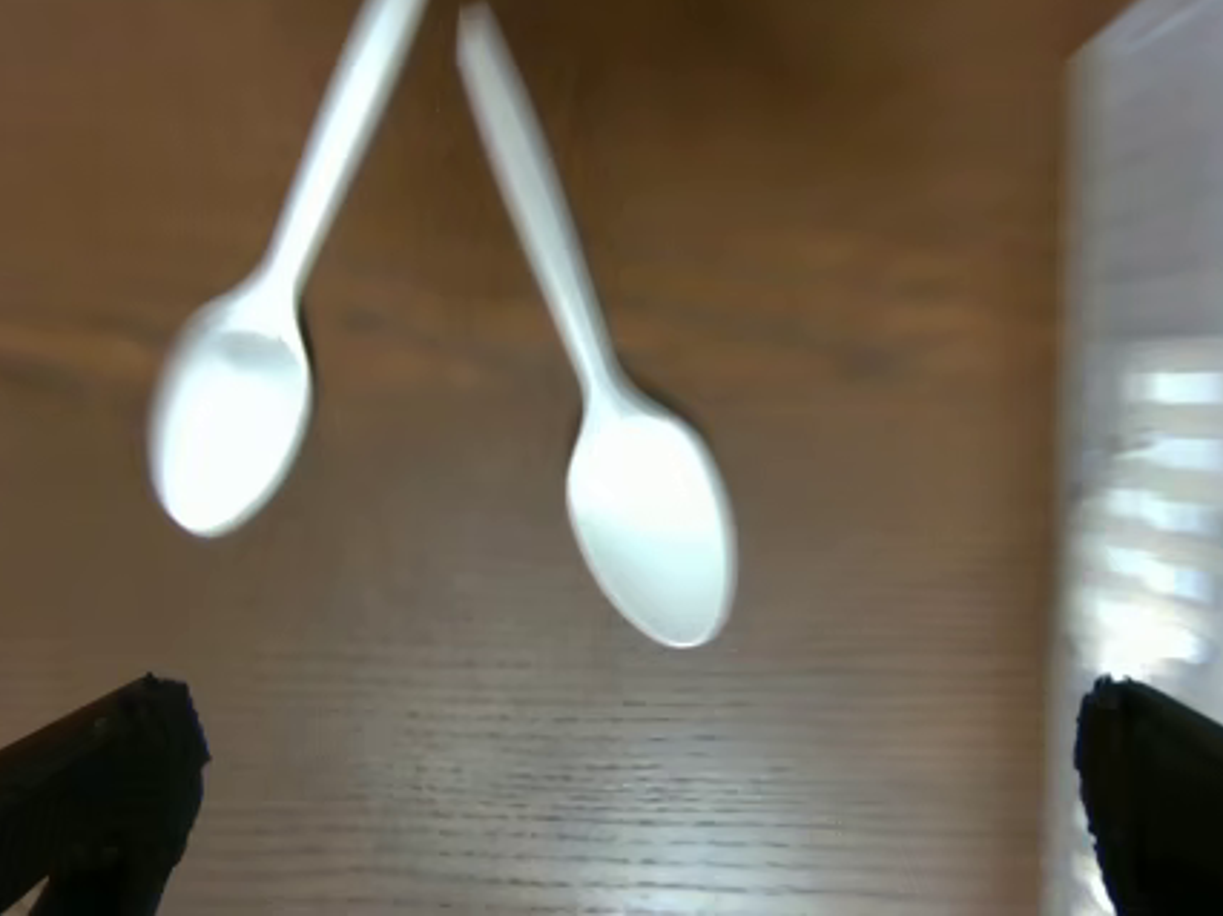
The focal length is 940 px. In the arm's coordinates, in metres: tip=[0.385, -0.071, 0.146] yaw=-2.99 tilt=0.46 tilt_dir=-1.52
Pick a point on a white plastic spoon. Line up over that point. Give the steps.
White plastic spoon: pixel (644, 489)
Going straight down, the gripper lands at: (599, 527)
Gap right in the picture ~ 0.013 m
Gap up in the picture ~ 0.009 m
Picture right, in the arm's axes = (cos(yaw), sin(yaw)) = (cos(-2.99), sin(-2.99)) = (-0.989, -0.151)
Picture up, in the arm's axes = (-sin(yaw), cos(yaw)) = (0.151, -0.989)
Move = gap right * picture right + gap up * picture up = 0.013 * (-0.989, -0.151) + 0.009 * (0.151, -0.989) = (-0.011, -0.011) m
New position = tip + move = (0.385, -0.071) + (-0.011, -0.011) = (0.374, -0.082) m
Length of the move = sqrt((-0.011)**2 + (-0.011)**2) = 0.016 m
Lined up to begin with (within 0.02 m)? 0.016 < 0.02, so yes
